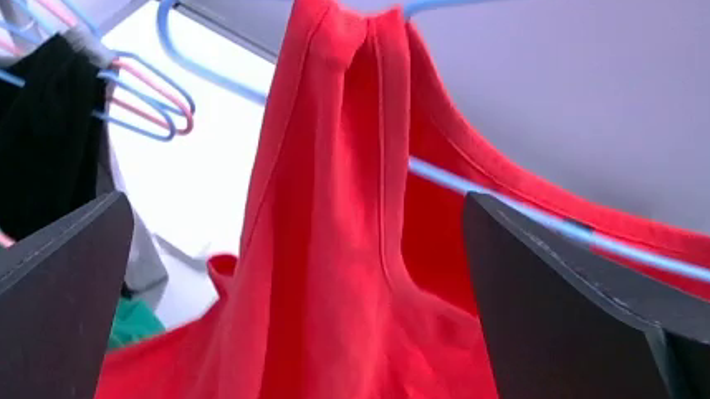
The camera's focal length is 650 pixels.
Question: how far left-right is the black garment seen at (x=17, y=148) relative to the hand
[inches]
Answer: 8.3 inches left

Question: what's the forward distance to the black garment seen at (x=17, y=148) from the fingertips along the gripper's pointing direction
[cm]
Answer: approximately 21.6 centimeters

